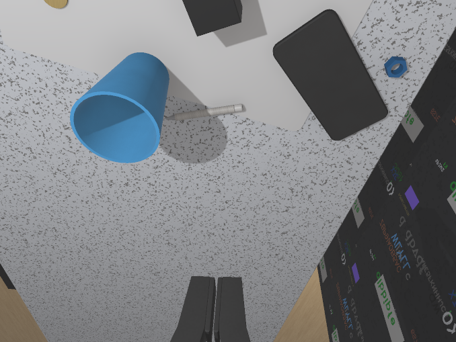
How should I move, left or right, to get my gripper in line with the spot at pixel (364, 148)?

right

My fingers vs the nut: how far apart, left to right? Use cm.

right by 17.3

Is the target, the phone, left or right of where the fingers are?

right

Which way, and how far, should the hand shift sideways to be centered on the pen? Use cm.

left by 4.0

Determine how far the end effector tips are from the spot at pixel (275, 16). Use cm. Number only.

28.0

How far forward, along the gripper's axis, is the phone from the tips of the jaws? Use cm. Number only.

27.0

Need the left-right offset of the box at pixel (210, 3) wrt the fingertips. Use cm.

left by 2.2

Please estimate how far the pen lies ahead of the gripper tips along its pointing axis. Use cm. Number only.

27.0

